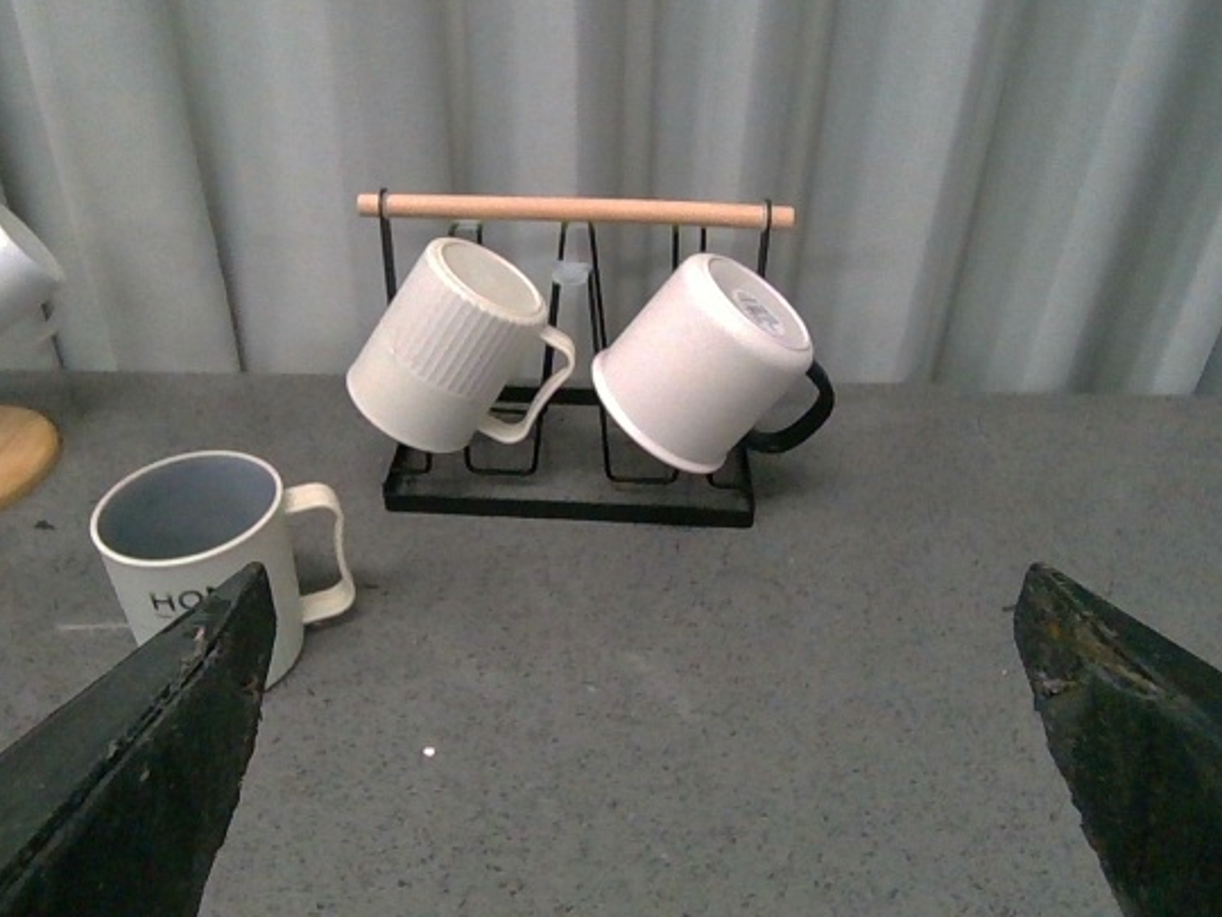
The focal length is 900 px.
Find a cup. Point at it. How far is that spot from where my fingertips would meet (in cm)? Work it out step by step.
Where the fingertips would meet: at (624, 587), depth ~ 10.0 cm
Cup: at (186, 519), depth ~ 44.2 cm
Forward = object depth - fingertip depth = 44.2 - 10.0 = 34.2 cm
Right of the fingertips ~ -18.8 cm
Down from the fingertips ~ 4.4 cm
Total distance = sqrt(forward**2 + right**2 + down**2) = sqrt(34.2**2 + (-18.8)**2 + 4.4**2) = 39.3 cm
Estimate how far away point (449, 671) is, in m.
0.447
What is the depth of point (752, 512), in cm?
54.0
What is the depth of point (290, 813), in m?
0.379
